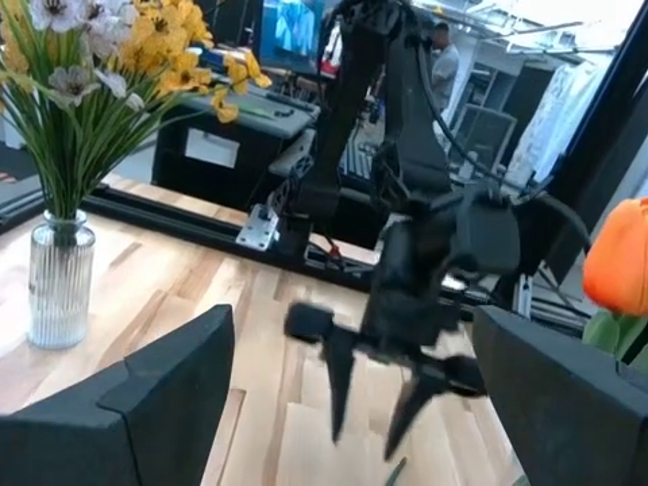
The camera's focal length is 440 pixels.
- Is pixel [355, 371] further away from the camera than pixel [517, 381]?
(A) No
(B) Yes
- (B) Yes
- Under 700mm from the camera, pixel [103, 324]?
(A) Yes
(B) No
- (A) Yes
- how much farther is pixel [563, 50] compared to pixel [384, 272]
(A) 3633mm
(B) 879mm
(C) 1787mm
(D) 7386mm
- (A) 3633mm
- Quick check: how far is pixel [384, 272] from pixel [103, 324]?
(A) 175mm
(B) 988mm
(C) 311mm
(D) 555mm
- (C) 311mm
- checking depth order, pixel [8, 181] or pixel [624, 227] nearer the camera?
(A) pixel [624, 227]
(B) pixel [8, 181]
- (A) pixel [624, 227]
